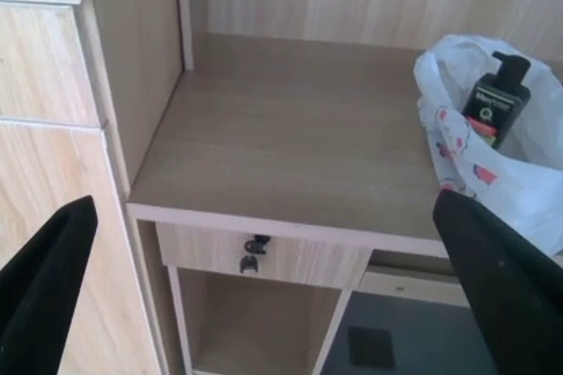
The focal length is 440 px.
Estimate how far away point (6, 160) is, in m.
0.484
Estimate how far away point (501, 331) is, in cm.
9.8
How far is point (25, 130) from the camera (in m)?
0.449
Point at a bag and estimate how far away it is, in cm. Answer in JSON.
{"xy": [524, 180], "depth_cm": 39.0}
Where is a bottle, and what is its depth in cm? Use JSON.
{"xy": [500, 95], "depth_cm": 51.0}
